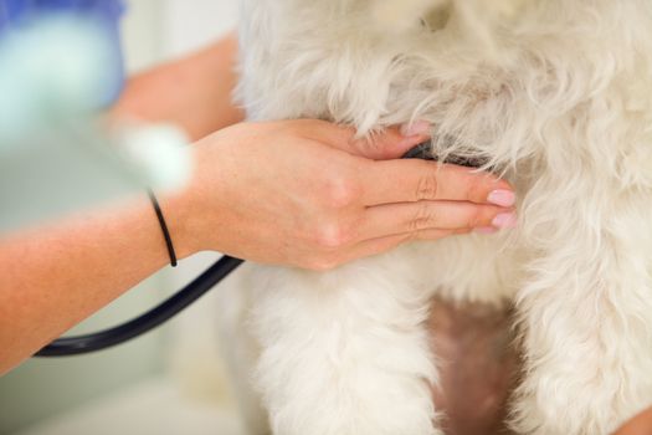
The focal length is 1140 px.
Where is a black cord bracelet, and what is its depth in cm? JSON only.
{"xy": [163, 228], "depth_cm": 55.8}
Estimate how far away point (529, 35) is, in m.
0.514
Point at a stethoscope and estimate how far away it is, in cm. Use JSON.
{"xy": [169, 306], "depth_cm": 61.2}
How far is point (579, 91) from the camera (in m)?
0.513
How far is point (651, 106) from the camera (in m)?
0.507
